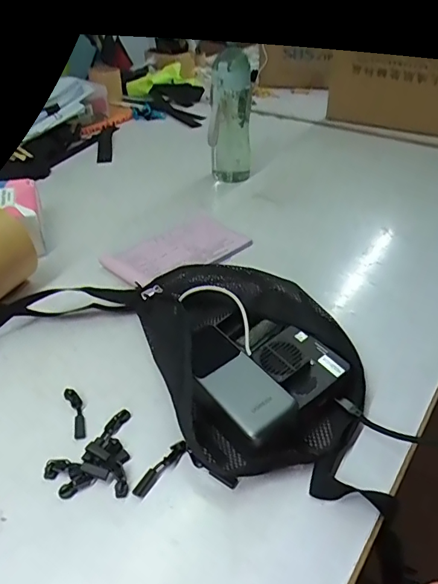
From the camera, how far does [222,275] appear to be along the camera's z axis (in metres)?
0.543

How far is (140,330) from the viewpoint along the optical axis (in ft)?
1.664

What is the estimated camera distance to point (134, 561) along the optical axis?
12.86 inches

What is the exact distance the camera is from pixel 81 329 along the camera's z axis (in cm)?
52.1

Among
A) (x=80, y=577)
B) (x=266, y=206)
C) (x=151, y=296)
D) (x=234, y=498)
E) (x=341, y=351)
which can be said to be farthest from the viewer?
(x=266, y=206)

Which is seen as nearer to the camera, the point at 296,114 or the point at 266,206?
the point at 266,206

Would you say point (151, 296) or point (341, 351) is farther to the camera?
point (151, 296)

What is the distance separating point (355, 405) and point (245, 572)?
0.544ft

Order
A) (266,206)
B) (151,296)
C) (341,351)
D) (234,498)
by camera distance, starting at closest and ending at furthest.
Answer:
1. (234,498)
2. (341,351)
3. (151,296)
4. (266,206)

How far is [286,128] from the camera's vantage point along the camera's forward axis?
103.7 centimetres

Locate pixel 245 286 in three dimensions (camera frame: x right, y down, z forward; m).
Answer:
(0.030, -0.007, 0.520)

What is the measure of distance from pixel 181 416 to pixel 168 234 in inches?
13.46

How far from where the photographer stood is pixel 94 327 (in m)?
0.522

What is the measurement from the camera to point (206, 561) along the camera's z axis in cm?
32.9

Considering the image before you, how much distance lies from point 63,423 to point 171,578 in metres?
0.170

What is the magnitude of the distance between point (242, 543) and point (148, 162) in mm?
780

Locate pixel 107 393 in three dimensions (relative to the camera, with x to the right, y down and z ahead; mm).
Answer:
(-110, 100, 450)

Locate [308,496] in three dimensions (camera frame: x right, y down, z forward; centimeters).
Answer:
(7.2, 16.4, 36.6)

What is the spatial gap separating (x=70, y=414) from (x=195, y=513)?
0.497 feet

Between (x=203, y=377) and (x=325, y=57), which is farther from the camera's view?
(x=325, y=57)

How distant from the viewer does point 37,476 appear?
381mm

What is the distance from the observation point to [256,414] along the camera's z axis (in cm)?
37.2

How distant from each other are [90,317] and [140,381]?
120 millimetres
